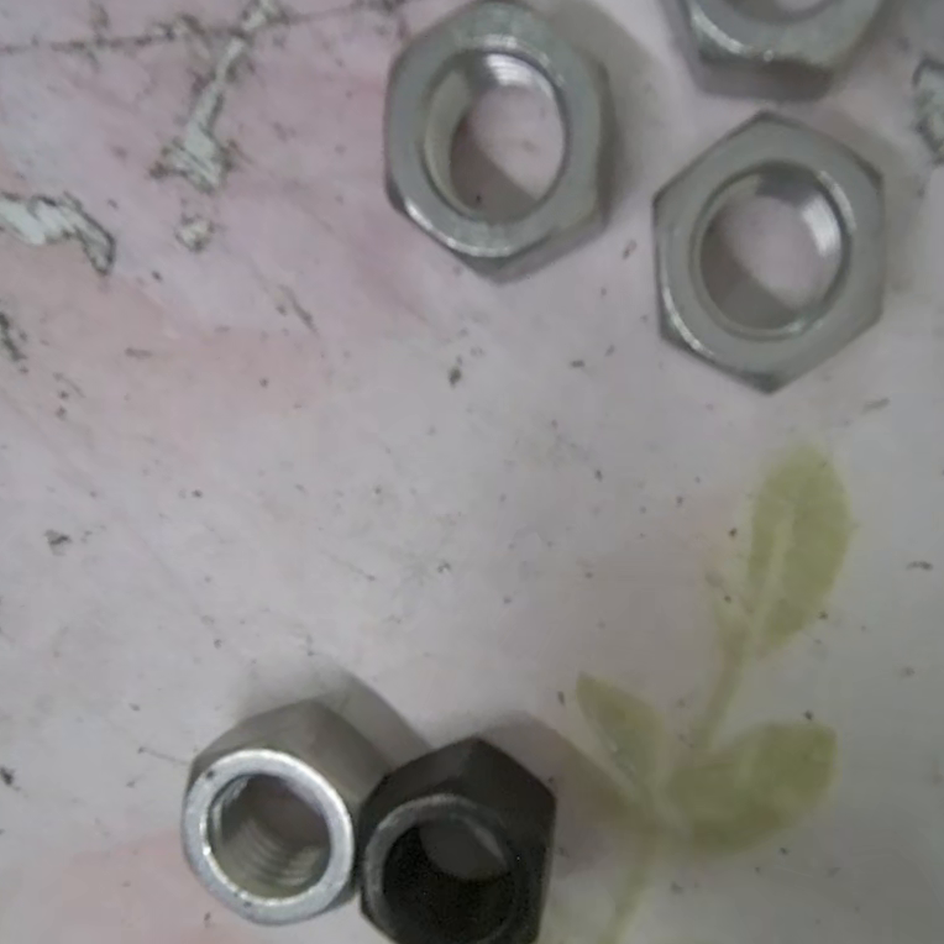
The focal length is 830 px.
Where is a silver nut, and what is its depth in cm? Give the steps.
Position in the image: (489, 47)
Opposite edges: (398, 55), (602, 221)
Span in pixels = √((602 - 398)² + (221 - 55)²) = 263 px
Actual span ≈ 2.7 cm
Distance = focal length · actual span / span in pixels = 830 · 2.7 / 263 = 8.5 cm
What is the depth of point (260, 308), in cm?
10.5
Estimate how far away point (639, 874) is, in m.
0.114
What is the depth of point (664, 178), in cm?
9.7
